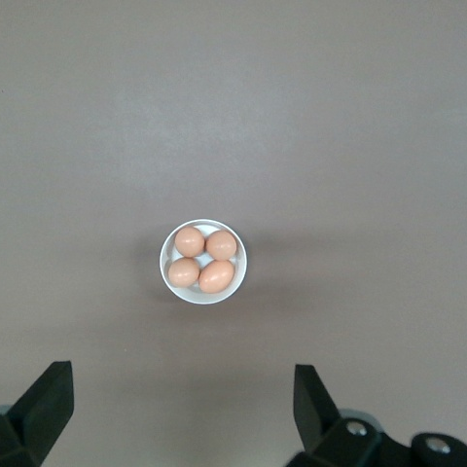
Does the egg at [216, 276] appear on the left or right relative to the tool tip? Right.
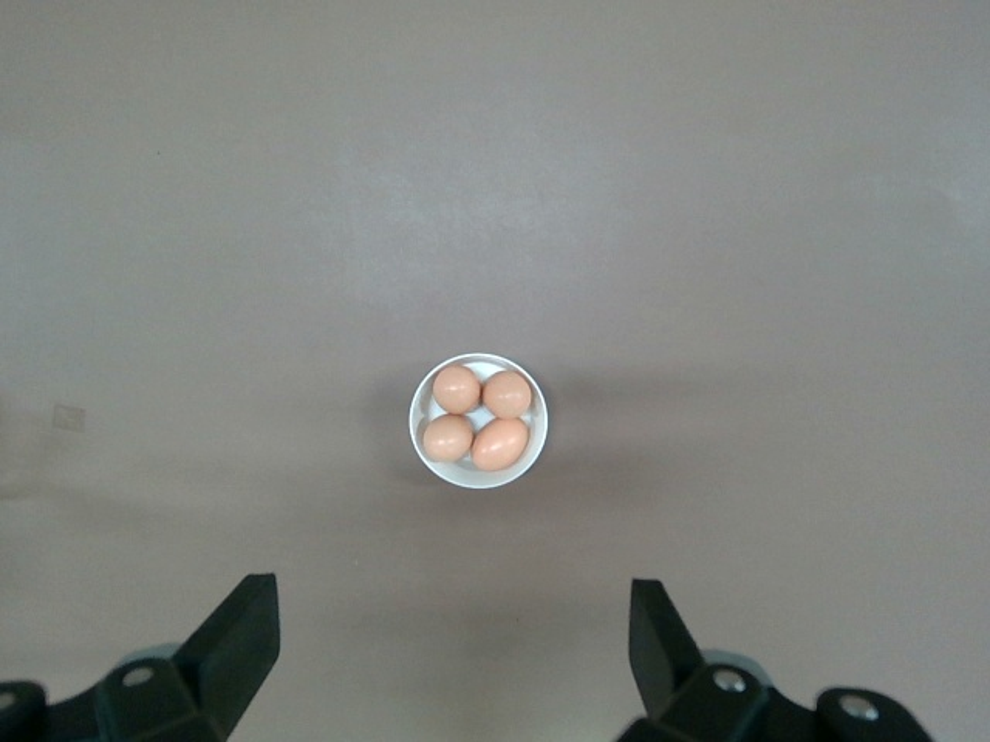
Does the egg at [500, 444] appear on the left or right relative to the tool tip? Right.
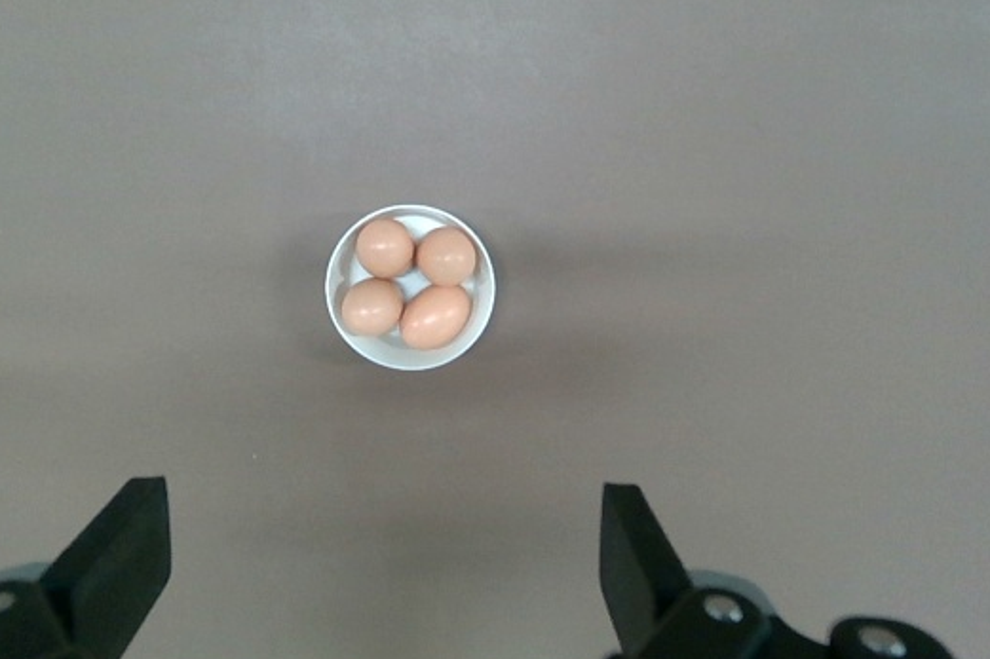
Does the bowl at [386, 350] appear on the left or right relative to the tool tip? Left.
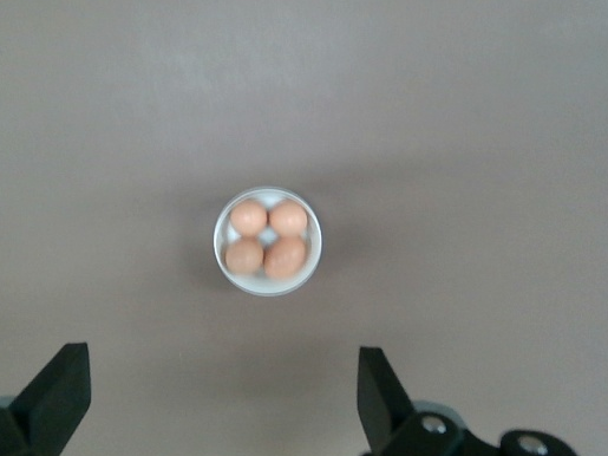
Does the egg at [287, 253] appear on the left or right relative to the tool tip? Right.
